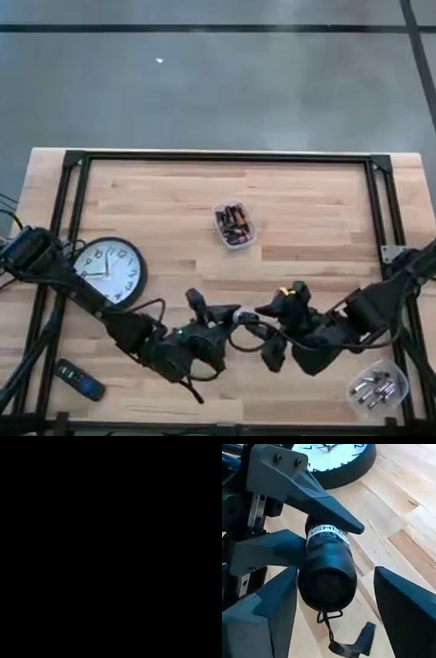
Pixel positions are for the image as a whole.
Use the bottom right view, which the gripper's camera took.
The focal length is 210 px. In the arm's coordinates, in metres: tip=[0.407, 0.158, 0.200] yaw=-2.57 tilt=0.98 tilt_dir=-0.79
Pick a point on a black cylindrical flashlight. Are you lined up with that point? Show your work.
Black cylindrical flashlight: pixel (327, 562)
Where the gripper would land if lowered vertically: (341, 576)
Gap right in the picture ~ -0.003 m
Gap up in the picture ~ -0.001 m
Picture right, in the arm's axes = (cos(yaw), sin(yaw)) = (cos(-2.57), sin(-2.57)) = (-0.841, -0.541)
Picture up, in the arm's axes = (-sin(yaw), cos(yaw)) = (0.541, -0.841)
Move = gap right * picture right + gap up * picture up = -0.003 * (-0.841, -0.541) + (-0.001) * (0.541, -0.841) = (0.002, 0.002) m
Target = tip + move = (0.407, 0.158) + (0.002, 0.002) = (0.409, 0.160) m
Distance to move = sqrt(0.002**2 + 0.002**2) = 0.003 m
Lined up (within 0.02 m)? 0.003 < 0.02, so yes
